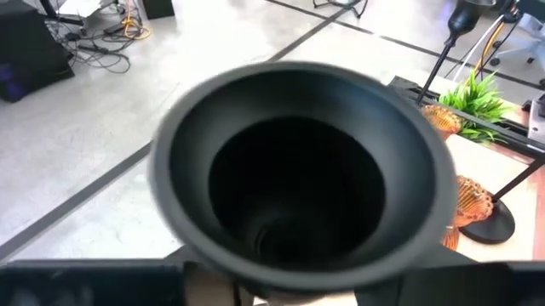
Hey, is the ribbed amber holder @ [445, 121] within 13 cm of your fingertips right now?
no
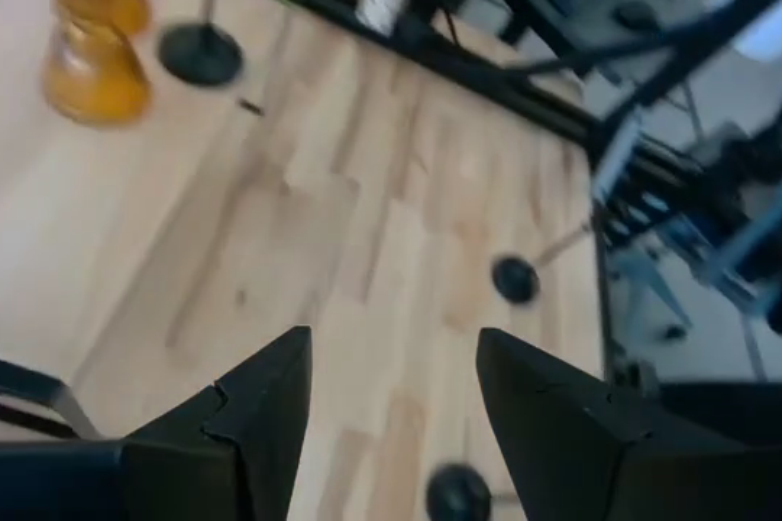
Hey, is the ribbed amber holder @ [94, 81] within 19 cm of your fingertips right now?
no
